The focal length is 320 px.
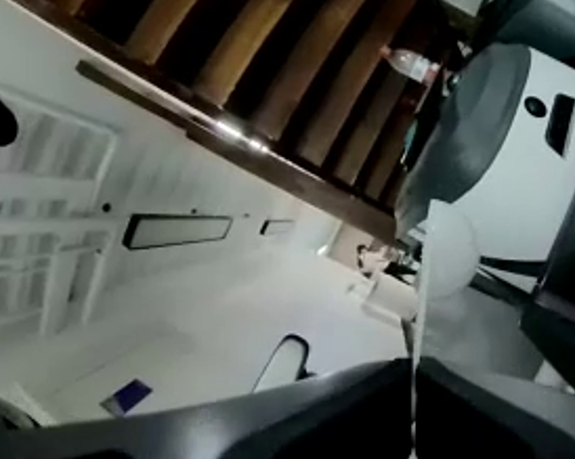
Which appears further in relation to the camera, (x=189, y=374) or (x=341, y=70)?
(x=189, y=374)

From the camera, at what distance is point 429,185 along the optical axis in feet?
1.95

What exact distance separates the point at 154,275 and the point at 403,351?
2477 mm

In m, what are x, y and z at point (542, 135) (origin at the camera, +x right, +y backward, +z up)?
(0.460, -0.440, 0.180)

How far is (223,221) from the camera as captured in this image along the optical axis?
2825mm

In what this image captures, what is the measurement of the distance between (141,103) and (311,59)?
2.485 feet

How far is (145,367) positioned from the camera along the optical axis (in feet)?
6.47

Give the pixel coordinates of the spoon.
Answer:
(437,258)

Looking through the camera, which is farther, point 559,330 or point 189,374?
point 189,374

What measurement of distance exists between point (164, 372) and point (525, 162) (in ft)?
7.21

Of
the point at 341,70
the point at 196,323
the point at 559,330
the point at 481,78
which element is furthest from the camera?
the point at 196,323

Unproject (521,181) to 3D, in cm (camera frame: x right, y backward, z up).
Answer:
(41.3, -45.8, 8.6)

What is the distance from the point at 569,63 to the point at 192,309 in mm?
2904

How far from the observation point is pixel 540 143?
440 mm

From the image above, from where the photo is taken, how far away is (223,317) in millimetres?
2772

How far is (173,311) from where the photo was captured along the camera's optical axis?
8.571 feet

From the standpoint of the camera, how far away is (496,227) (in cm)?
53.2

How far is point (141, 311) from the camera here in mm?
2468
